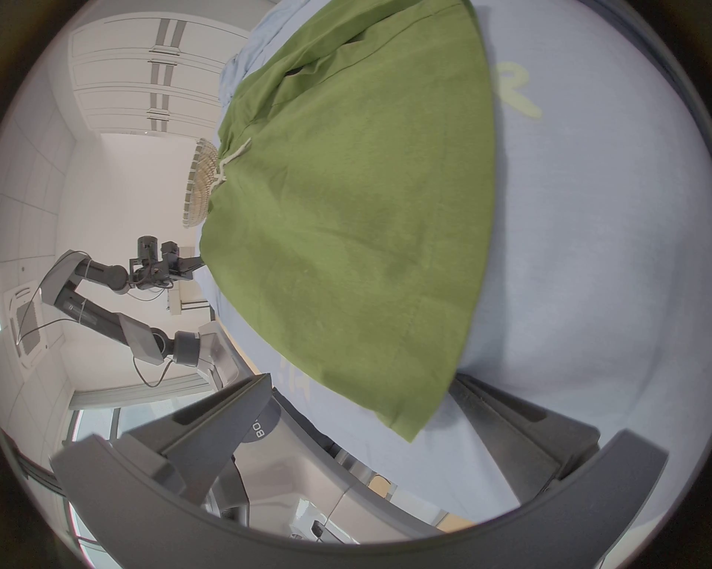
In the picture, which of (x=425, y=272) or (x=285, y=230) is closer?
(x=425, y=272)

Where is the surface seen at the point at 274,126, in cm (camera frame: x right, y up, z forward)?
(-7.5, 14.6, 13.8)

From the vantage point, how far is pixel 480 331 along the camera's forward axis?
67 millimetres

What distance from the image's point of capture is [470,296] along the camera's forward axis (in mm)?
65

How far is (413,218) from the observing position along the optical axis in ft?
0.259

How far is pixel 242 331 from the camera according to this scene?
0.790ft

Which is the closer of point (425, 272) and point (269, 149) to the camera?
point (425, 272)

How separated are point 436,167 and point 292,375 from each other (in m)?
0.174

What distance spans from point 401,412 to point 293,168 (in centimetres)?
16.9

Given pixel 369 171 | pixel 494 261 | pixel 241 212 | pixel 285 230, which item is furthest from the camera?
pixel 241 212

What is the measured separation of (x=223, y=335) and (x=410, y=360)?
0.458m

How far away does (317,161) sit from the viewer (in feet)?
0.372

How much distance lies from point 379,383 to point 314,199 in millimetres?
109

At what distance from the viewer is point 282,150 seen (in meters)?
0.134

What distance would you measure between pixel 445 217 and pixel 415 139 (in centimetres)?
4.0

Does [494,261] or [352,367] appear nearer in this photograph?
[494,261]

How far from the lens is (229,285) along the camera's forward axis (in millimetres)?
169

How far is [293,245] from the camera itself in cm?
12.7

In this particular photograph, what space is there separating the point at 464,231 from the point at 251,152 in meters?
0.227

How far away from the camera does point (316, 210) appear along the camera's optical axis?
11.0 centimetres

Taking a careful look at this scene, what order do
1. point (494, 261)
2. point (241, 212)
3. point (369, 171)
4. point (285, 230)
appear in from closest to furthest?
1. point (494, 261)
2. point (369, 171)
3. point (285, 230)
4. point (241, 212)

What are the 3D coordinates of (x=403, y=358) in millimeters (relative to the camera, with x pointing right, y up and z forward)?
(21, -33, 81)

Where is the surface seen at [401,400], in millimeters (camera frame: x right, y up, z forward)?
(21, -54, 80)
